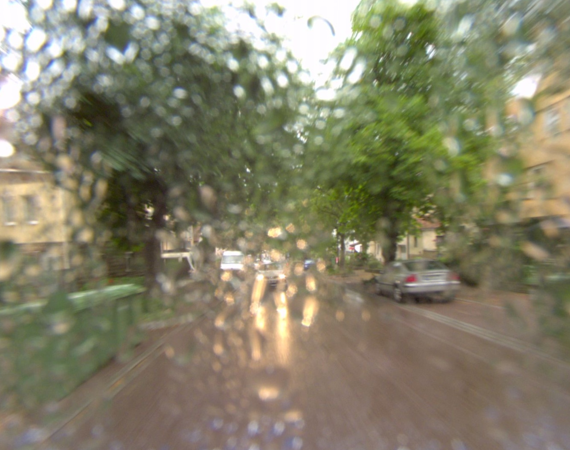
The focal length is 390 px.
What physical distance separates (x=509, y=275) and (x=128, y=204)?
1309cm

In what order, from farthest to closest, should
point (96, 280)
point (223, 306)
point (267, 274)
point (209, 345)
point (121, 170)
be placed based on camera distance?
point (267, 274) → point (96, 280) → point (223, 306) → point (121, 170) → point (209, 345)

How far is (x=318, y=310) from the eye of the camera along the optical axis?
11.8 m

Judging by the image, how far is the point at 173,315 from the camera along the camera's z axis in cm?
968

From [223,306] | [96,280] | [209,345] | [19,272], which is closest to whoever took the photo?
[209,345]

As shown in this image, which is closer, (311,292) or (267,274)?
(311,292)

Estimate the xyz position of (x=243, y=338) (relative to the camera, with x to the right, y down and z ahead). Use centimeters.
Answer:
(-89, 242, 802)

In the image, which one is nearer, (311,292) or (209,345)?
(209,345)

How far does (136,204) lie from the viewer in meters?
11.8

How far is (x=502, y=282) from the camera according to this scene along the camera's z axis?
14780 mm

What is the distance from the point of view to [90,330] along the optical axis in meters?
4.97

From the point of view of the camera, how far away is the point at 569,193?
1699 centimetres

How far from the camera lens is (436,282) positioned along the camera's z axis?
12.0 meters

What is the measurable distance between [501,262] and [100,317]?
15.0 meters

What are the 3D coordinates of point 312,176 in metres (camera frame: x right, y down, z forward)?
(0.96, -1.68, 14.15)

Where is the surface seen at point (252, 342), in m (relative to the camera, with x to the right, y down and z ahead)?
(-0.65, 2.36, 7.57)

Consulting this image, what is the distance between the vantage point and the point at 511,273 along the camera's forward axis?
45.8ft

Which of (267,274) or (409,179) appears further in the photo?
(267,274)

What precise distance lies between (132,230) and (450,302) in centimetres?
1008

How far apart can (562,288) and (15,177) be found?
20418 millimetres

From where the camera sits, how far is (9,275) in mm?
10318

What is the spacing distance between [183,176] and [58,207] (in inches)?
421

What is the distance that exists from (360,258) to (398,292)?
28.9 metres
